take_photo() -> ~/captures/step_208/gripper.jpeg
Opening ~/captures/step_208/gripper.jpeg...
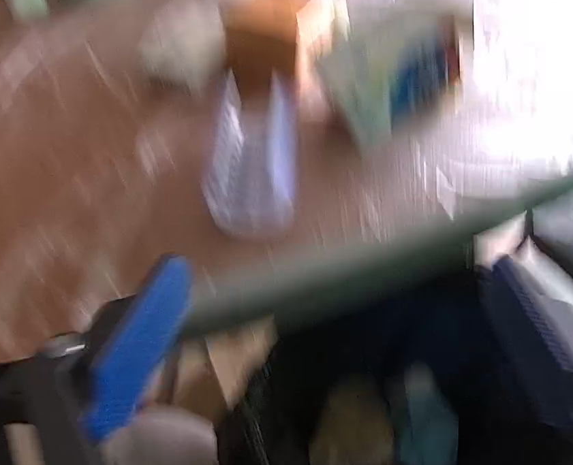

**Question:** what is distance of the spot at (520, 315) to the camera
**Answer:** around 8.8 centimetres

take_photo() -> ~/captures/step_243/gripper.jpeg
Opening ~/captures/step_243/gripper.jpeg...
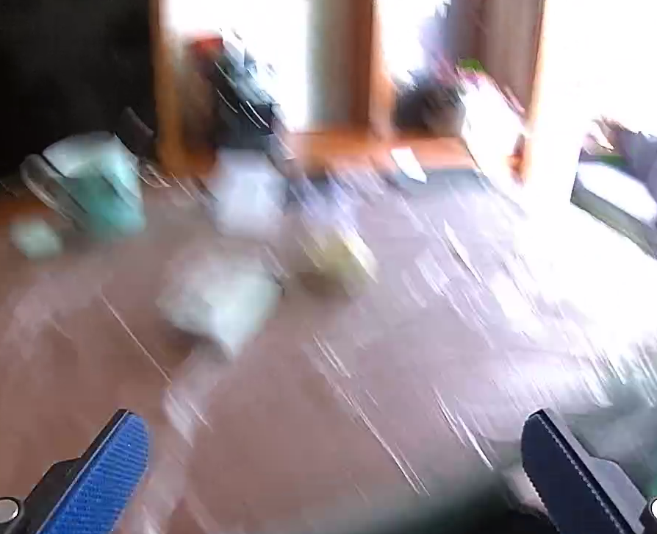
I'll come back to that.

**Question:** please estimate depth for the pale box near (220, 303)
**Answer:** around 31.0 centimetres

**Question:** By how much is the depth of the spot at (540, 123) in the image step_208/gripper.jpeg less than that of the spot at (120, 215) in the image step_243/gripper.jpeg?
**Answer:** 16.0 centimetres

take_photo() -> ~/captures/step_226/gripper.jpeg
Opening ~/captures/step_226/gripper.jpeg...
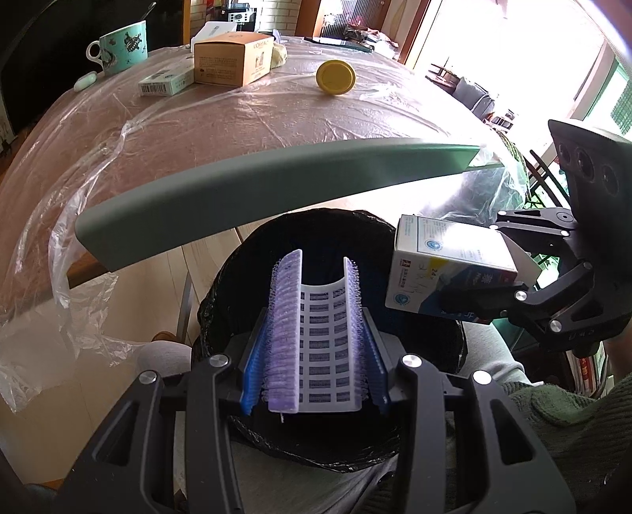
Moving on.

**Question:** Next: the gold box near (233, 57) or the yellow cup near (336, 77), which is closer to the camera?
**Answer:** the gold box

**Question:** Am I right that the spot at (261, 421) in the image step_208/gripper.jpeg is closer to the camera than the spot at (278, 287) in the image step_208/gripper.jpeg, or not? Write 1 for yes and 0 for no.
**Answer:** 0

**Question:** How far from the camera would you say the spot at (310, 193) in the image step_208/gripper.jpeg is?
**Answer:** around 22.2 centimetres

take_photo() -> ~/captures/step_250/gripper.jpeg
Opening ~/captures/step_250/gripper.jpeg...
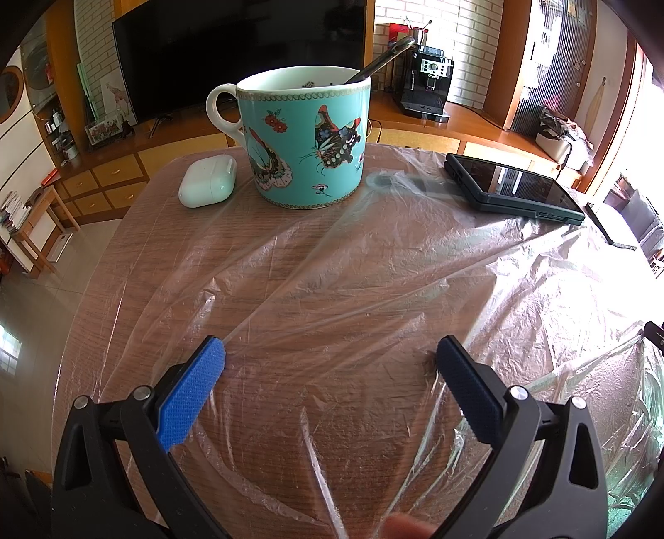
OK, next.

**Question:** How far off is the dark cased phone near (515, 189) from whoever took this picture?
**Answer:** around 16.9 centimetres

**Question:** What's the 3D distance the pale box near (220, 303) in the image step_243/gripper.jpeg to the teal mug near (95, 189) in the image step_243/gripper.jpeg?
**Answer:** around 20.2 centimetres

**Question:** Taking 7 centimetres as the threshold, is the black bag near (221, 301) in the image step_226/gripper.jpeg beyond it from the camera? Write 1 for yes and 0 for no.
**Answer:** 1

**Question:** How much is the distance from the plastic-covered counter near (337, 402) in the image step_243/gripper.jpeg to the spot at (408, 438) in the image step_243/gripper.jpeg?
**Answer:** around 4.7 centimetres

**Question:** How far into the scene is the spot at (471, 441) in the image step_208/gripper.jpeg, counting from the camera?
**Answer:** around 34.1 centimetres

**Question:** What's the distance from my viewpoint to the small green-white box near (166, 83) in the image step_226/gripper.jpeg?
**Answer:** around 14.2 centimetres

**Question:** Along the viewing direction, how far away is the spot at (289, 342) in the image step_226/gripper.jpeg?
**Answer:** around 8.5 centimetres

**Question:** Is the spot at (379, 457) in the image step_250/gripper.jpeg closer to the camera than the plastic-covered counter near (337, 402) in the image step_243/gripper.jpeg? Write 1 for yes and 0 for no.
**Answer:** 1

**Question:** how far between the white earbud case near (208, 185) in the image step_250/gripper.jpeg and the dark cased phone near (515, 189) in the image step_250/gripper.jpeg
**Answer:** around 24.7 centimetres

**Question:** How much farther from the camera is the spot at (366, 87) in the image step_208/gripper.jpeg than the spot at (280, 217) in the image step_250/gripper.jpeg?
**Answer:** 4.9 centimetres

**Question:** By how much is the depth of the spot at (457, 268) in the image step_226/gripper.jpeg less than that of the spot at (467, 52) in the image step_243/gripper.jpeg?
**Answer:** 171.2 centimetres

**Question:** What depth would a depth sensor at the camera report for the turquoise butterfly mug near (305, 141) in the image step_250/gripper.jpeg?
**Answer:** around 12.5 centimetres

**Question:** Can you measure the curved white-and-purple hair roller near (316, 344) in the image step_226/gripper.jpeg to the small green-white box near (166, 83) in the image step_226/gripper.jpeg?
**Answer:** around 23.3 centimetres

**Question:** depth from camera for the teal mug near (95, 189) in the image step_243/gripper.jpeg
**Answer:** around 39.6 centimetres

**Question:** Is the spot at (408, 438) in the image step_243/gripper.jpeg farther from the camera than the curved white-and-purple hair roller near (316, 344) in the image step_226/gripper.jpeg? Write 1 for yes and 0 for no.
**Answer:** 1

